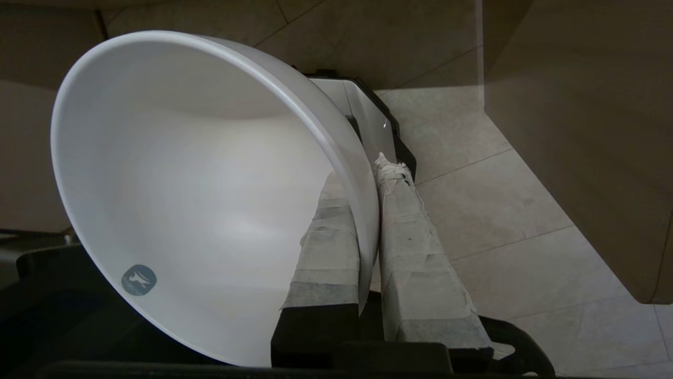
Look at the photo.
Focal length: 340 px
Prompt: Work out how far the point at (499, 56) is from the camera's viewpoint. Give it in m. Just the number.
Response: 0.741

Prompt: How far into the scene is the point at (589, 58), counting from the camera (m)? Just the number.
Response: 0.326

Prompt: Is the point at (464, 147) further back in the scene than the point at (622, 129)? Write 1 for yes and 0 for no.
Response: 1

